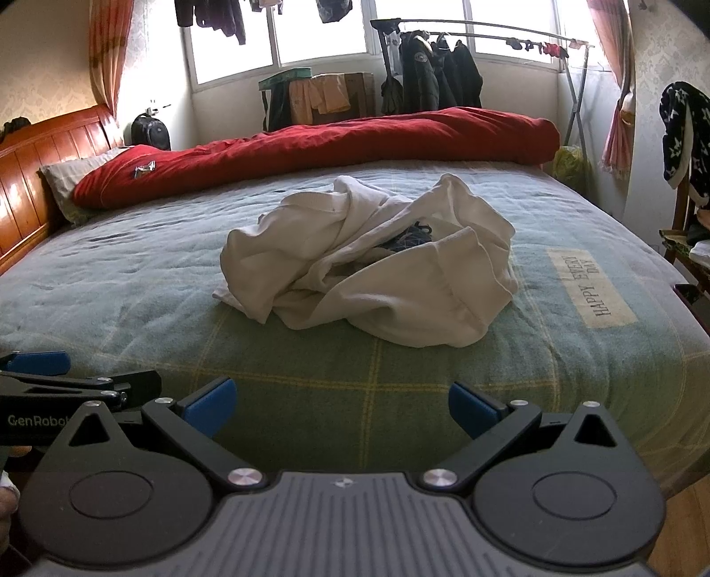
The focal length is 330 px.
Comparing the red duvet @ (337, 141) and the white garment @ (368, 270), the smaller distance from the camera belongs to the white garment.
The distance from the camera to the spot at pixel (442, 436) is 22.1 cm.
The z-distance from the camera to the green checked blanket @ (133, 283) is 42.6 cm.
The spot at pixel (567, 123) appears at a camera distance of 183.8 cm.
